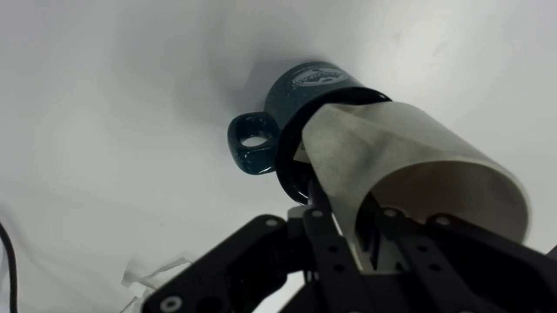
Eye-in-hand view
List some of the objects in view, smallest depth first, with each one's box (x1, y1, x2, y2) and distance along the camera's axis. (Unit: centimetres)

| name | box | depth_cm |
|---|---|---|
| dark green mug | [228, 62, 391, 203] | 25.4 |
| black cable | [0, 223, 18, 313] | 31.8 |

